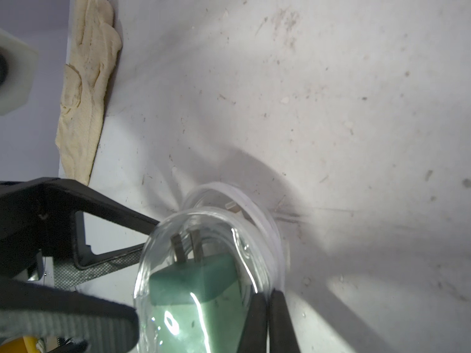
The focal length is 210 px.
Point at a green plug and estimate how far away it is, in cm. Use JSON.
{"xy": [199, 312], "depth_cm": 9.5}
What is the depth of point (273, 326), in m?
0.073
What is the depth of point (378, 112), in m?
0.081
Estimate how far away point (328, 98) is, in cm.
9.2
